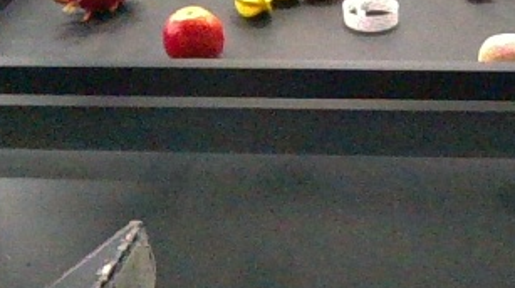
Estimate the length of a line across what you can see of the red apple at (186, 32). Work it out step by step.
Actual size ≈ 9.0 cm
Edges: (163, 32), (223, 32)
Size in the image = 223 - 163 = 60 px
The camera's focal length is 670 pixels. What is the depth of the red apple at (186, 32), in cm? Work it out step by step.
Depth = focal length * actual size / size in the image = 670 * 9.0 / 60 = 100.5 cm
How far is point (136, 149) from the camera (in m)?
0.843
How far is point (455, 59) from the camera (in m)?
1.031
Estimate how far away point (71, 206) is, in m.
0.757
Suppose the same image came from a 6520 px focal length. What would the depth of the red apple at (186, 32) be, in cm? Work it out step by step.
Depth = focal length * actual size / size in the image = 6520 * 9.0 / 60 = 978.0 cm
